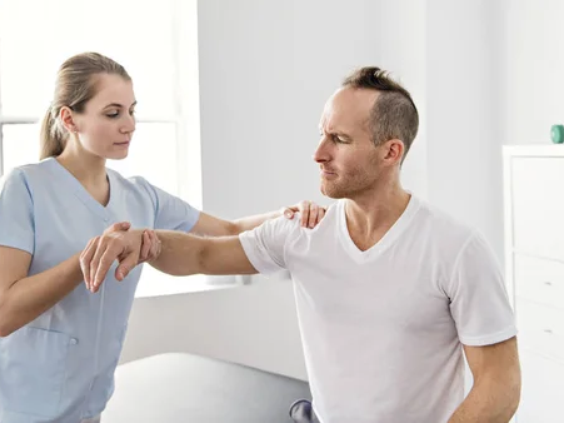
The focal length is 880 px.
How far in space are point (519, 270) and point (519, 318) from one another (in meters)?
0.16

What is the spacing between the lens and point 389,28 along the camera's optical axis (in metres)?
3.71

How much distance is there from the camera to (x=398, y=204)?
1.84 metres

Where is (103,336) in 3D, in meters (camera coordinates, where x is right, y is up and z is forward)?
(-0.40, -0.28, 1.96)

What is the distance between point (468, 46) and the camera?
363 centimetres

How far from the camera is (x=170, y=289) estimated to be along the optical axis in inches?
138

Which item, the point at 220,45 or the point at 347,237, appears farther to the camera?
the point at 220,45

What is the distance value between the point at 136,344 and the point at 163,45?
1225 mm

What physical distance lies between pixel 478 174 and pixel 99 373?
2.18m

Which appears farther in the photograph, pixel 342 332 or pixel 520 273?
pixel 520 273

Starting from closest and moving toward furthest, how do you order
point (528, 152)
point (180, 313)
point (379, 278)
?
point (379, 278)
point (528, 152)
point (180, 313)

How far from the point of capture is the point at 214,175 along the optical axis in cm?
350

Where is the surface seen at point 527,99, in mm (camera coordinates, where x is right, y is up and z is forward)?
(976, 446, 3537)

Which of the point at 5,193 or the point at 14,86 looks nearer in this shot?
the point at 5,193

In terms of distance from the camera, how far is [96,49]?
3511 mm

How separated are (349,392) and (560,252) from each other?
4.21 ft

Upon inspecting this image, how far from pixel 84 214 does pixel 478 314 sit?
89 cm

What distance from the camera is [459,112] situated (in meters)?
3.63

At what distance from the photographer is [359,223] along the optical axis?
73.2 inches

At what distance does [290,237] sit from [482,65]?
6.60 ft

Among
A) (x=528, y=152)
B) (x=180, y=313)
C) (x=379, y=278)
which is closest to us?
(x=379, y=278)

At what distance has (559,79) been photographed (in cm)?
335

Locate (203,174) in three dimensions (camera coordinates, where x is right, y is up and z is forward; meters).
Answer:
(-0.31, 0.15, 3.48)
